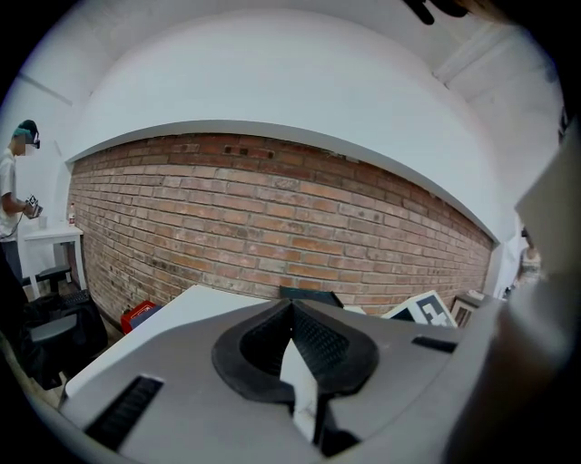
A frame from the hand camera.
The surface at (x=203, y=229) lies at roughly 0.55 meters from the camera.
Of the surface at (x=338, y=172) and the surface at (x=297, y=133), the one with the larger depth is the surface at (x=338, y=172).
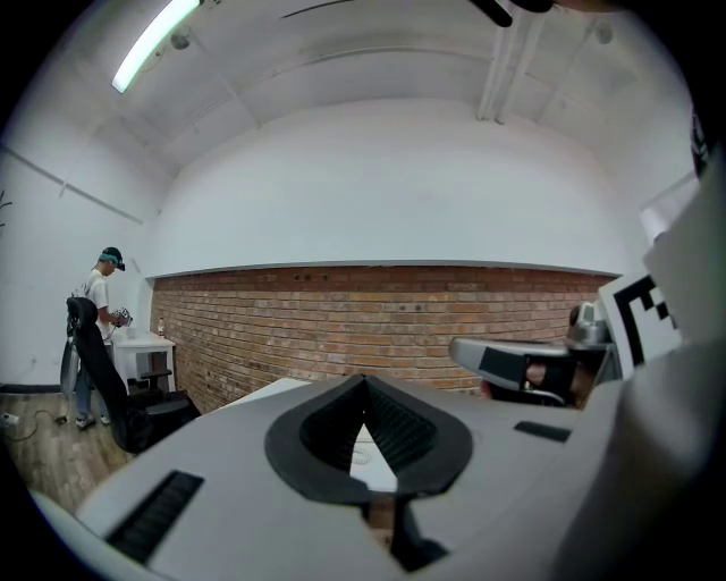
The surface at (x=364, y=345) lies at roughly 0.92 meters from the camera.
